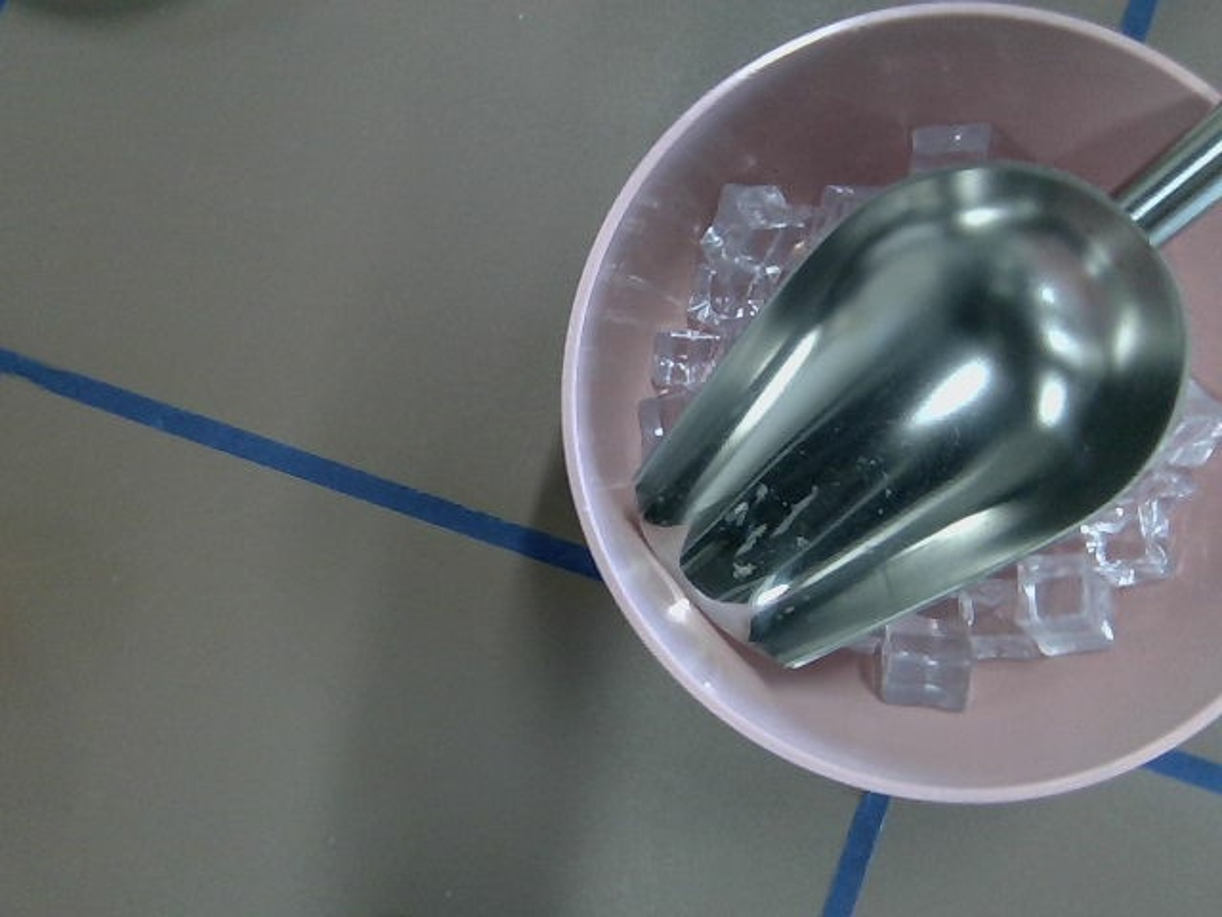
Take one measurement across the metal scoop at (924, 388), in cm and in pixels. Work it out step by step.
Physical size ≈ 14.5 cm
Opposite edges: (648, 526), (1166, 268)
Size in the image = √((1166 - 648)² + (526 - 268)²) = 579 px
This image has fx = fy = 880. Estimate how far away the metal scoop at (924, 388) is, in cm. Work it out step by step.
Distance = focal length × physical size / size in the image = 880 × 14.5 / 579 = 22.0 cm
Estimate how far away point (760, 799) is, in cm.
31.5
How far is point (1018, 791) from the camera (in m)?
0.220
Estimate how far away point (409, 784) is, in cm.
32.0
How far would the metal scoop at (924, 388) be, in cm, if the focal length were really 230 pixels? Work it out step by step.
Distance = focal length × physical size / size in the image = 230 × 14.5 / 579 = 5.8 cm
